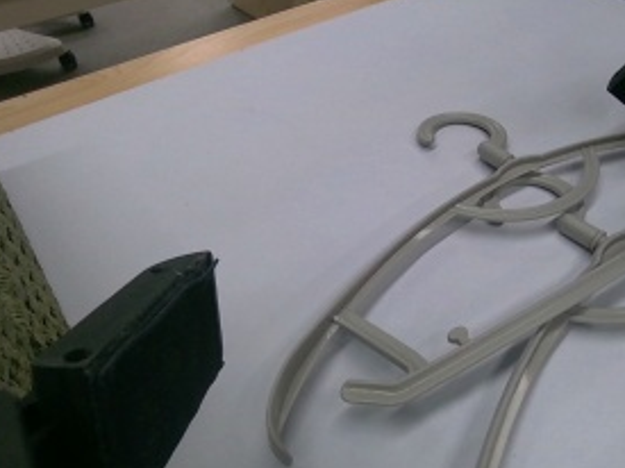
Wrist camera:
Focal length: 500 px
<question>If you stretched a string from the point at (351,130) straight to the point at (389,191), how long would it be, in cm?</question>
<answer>7.6 centimeters.</answer>
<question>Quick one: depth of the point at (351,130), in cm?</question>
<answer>37.1 centimeters.</answer>
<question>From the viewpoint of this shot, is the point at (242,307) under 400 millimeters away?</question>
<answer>Yes.</answer>
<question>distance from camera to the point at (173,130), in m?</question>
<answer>0.389 meters.</answer>
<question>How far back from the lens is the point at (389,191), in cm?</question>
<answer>31.9 centimeters.</answer>
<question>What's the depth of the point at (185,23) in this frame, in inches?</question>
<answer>77.5 inches.</answer>
